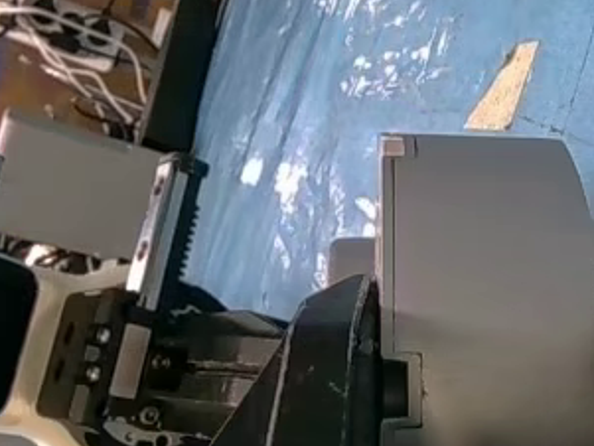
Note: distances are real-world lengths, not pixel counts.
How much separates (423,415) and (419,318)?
0.41 inches

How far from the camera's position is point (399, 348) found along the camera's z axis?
0.082 meters

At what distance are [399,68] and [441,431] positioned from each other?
0.225 meters

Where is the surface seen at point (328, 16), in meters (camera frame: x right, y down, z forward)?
(0.018, -0.110, 0.419)

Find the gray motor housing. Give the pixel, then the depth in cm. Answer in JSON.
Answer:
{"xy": [488, 407], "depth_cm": 7.8}

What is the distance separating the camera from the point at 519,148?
0.105 metres

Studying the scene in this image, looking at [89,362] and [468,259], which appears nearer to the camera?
[468,259]

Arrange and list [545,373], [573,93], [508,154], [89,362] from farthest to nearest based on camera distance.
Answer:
1. [89,362]
2. [573,93]
3. [508,154]
4. [545,373]

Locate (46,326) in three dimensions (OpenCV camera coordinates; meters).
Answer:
(-0.063, 0.027, 0.207)

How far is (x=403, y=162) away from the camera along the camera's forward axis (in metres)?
0.103

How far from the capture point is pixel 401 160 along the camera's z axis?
0.340ft

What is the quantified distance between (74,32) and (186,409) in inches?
37.62

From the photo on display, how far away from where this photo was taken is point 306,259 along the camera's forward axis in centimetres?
33.1

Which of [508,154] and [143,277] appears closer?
[508,154]

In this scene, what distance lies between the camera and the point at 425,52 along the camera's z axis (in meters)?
0.268

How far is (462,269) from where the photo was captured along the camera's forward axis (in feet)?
0.285

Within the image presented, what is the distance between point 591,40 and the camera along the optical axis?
0.558 feet

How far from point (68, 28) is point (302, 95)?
743 millimetres
